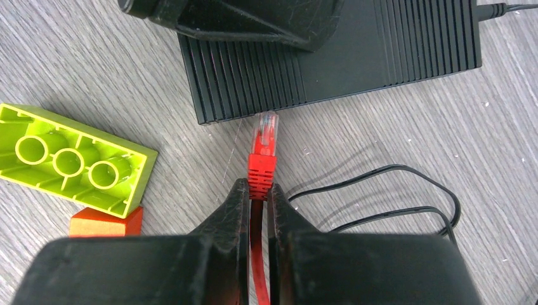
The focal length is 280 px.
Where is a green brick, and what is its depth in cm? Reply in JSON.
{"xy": [66, 159], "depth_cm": 12.6}
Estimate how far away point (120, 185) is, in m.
0.139
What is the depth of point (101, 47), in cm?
13.7
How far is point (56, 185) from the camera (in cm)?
12.8
